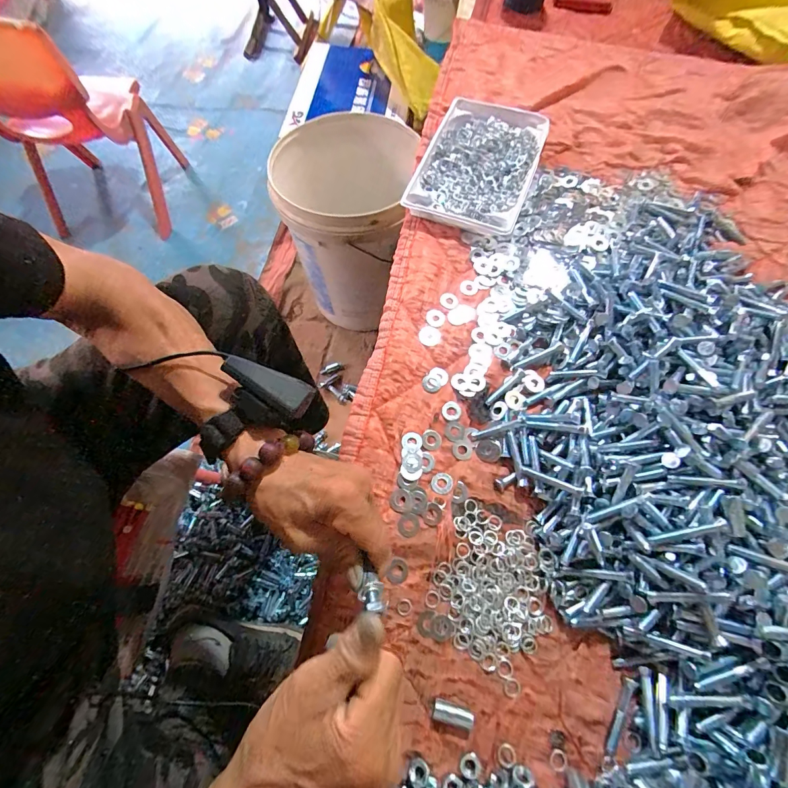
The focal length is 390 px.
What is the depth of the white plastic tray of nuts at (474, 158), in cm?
54.9
